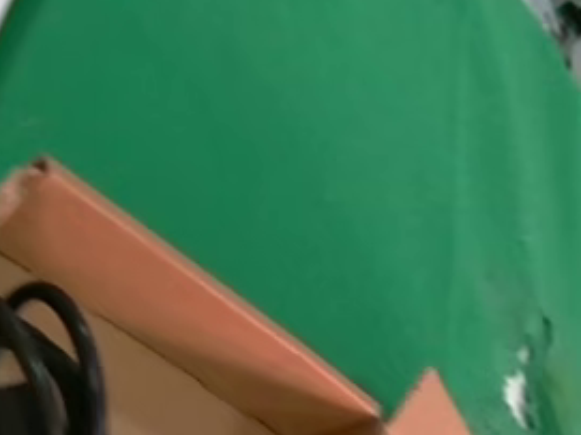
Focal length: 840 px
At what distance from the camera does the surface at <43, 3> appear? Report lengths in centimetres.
Close to 35.3 centimeters.

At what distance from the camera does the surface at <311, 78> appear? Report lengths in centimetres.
Close to 49.5 centimeters.

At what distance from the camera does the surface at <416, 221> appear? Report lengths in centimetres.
Close to 53.4 centimeters.

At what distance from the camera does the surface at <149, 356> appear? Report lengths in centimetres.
Close to 32.9 centimeters.

